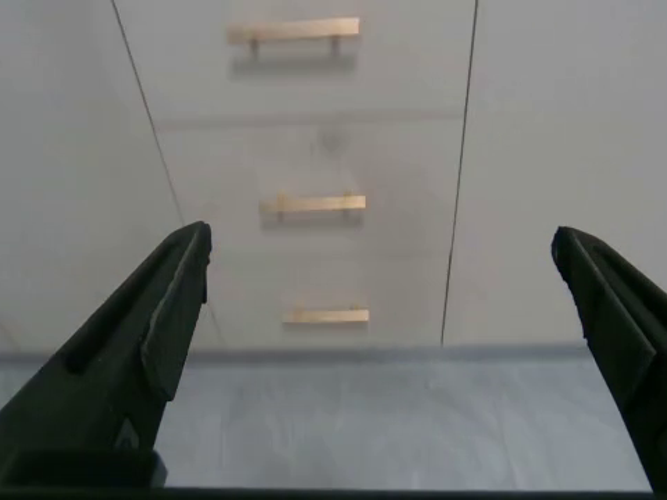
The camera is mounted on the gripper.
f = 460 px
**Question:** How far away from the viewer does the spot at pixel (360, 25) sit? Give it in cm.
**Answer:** About 53.2 centimeters.

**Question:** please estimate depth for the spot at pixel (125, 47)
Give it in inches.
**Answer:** About 21.9 inches.

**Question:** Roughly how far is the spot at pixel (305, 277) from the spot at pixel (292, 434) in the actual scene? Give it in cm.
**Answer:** About 30.0 centimeters.

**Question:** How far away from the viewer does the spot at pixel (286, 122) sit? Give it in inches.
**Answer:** About 24.1 inches.

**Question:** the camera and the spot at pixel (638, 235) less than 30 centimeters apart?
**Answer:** No.

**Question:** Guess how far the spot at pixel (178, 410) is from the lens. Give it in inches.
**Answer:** About 35.4 inches.

